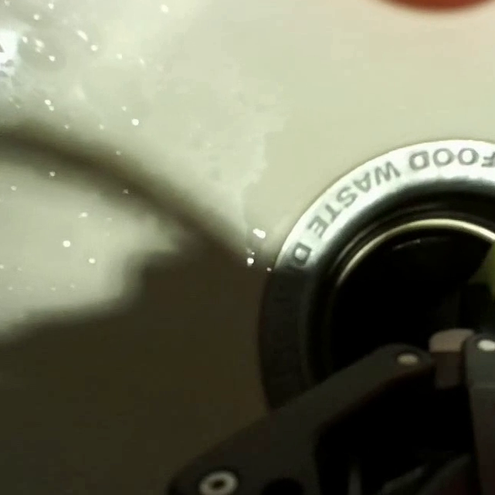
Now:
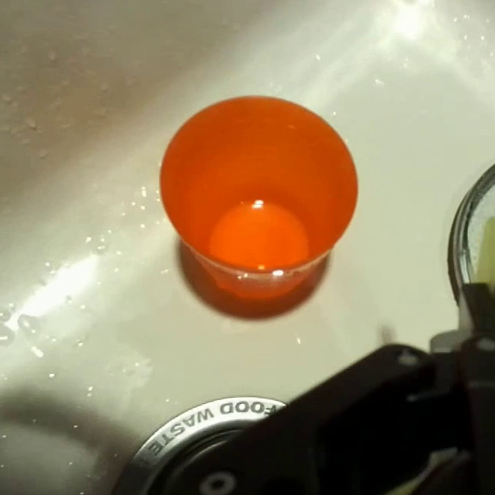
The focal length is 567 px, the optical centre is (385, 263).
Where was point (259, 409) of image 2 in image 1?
[471, 160]
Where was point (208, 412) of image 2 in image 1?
[391, 168]
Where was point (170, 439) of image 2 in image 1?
[336, 213]
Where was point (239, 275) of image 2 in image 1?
out of view
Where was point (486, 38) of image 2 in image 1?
out of view
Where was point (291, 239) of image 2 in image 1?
out of view
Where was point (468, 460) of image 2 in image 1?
on the gripper
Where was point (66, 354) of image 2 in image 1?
[147, 80]
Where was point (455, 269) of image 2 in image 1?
out of view
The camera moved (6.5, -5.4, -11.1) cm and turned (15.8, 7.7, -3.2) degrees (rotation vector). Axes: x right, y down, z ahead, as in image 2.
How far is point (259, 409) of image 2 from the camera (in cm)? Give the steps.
Match in image 1: (471, 160)
Lens distortion: small
Corrected for the turn = (471, 160) rotated by (-15.8, -7.7, 3.2) degrees = (394, 321)
Disparity in x = 394 - 259 = 135 px
Pixels from centre = 394 - 385 = 9 px
Depth = (focal length × move right - pixels from centre × move ahead) / disparity = (567 × 6.5 - 9 × (-11.1)) / 135 = (3685.5 - (-99.9)) / 135 = 3785.4 / 135 = 28.0 cm
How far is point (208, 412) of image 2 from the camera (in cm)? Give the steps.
Match in image 1: (391, 168)
Lens distortion: small
Corrected for the turn = (391, 168) rotated by (-15.8, -7.7, 3.2) degrees = (315, 324)
Disparity in x = 315 - 208 = 107 px
Pixels from centre = 315 - 385 = -70 px
Depth = (focal length × move right - pixels from centre × move ahead) / disparity = (567 × 6.5 - (-70) × (-11.1)) / 107 = (3685.5 - 777) / 107 = 2908.5 / 107 = 27.2 cm
